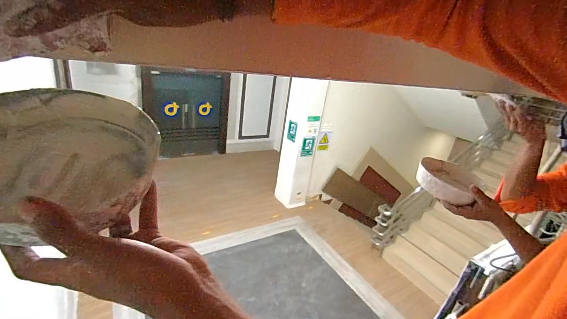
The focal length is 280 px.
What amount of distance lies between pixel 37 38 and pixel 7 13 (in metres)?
0.022

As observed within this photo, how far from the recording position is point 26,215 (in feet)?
0.608

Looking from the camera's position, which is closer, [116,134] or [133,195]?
[133,195]

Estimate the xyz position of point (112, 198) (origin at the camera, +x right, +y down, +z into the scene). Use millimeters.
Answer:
(-169, 38, 275)

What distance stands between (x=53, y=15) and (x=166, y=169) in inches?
32.25

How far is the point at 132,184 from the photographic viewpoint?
0.963 ft

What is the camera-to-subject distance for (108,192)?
27.7 centimetres

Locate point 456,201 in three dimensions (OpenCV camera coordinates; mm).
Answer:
(443, 108, 713)

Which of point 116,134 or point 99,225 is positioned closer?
point 99,225

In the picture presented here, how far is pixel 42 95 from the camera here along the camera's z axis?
0.296m

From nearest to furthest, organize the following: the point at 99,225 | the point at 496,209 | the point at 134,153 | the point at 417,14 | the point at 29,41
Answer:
the point at 29,41, the point at 99,225, the point at 417,14, the point at 134,153, the point at 496,209

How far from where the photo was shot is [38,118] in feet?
0.953

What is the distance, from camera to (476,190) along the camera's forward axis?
26.96 inches

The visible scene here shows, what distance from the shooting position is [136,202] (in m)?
0.284

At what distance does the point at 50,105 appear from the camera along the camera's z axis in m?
0.298

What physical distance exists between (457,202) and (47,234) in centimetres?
80.4

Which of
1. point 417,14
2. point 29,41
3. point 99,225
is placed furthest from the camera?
point 417,14

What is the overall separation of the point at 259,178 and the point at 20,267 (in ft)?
4.004

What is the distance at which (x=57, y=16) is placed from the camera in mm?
215

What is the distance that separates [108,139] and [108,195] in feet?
0.260

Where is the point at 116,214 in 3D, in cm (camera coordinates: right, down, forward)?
(-16.1, 5.3, 26.7)

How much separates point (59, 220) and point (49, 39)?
5.65 inches

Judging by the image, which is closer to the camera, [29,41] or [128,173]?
[29,41]
